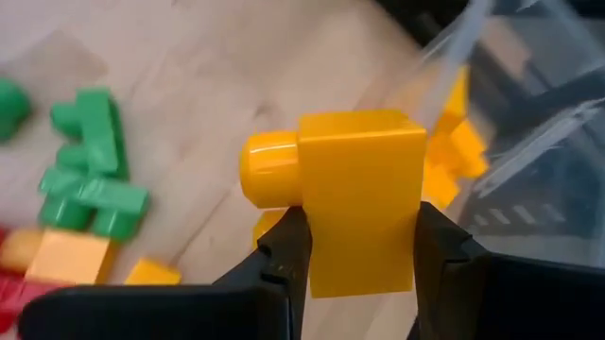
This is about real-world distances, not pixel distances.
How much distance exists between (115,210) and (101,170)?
1.18 inches

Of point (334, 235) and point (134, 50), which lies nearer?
point (334, 235)

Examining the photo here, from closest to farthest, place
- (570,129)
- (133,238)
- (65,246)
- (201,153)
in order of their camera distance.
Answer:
(65,246) < (133,238) < (201,153) < (570,129)

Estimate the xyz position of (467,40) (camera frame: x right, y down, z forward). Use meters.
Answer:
(0.117, -0.096, 0.219)

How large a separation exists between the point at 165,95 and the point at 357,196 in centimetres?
24.1

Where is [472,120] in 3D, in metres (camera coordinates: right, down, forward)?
(0.222, -0.070, 0.403)

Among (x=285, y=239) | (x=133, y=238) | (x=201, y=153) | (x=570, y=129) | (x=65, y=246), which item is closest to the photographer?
(x=285, y=239)

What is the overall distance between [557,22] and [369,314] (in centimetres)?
32.5

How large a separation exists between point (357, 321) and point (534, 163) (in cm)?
27.5

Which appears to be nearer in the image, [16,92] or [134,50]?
[16,92]

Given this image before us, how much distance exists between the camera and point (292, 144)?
99mm

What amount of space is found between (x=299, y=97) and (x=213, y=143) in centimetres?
10.5

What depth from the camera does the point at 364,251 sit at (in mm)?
100

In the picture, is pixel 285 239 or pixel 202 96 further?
pixel 202 96

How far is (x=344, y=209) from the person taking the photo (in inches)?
3.73

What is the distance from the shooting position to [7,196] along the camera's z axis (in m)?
0.22

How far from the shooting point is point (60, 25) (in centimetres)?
25.1

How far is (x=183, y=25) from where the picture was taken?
292mm

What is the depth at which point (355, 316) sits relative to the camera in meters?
0.30

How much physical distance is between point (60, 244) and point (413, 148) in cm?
22.7

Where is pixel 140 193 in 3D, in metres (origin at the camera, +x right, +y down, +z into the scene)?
(-0.119, 0.015, 0.220)

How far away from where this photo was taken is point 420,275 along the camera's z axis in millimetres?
88

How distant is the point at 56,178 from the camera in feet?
0.67
